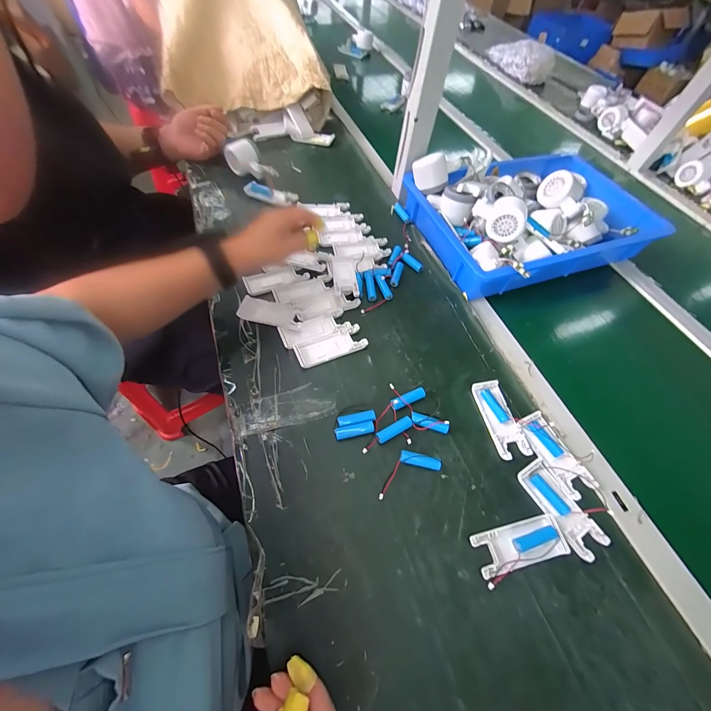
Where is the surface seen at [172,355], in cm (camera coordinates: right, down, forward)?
(-33.3, 0.0, 55.5)

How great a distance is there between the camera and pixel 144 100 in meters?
1.246

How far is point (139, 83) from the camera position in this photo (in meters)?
1.220

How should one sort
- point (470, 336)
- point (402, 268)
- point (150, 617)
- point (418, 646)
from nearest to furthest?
point (150, 617) → point (418, 646) → point (470, 336) → point (402, 268)

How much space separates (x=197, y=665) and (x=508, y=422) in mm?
402

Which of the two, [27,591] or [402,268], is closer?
[27,591]

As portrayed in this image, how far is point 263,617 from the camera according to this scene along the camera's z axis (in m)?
0.297

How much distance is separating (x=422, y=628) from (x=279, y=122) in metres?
0.984

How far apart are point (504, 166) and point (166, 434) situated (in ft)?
4.057

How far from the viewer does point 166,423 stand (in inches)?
38.07

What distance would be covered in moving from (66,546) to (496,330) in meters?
0.535

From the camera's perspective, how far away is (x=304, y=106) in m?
0.747

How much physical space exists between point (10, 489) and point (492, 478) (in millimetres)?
432

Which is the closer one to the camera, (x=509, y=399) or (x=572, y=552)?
(x=572, y=552)

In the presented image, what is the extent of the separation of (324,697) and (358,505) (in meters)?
0.150

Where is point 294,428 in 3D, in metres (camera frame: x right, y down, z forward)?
(-0.079, 0.094, 0.395)

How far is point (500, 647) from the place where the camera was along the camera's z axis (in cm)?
29.5

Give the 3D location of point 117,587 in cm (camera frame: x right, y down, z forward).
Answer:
(-16.0, 15.6, 20.4)

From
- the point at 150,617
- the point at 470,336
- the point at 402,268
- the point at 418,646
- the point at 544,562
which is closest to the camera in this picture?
the point at 150,617

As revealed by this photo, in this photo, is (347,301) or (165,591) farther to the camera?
(347,301)

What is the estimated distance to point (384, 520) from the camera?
343mm

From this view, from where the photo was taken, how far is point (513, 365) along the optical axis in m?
0.463

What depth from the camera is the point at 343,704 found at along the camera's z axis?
26.8 cm
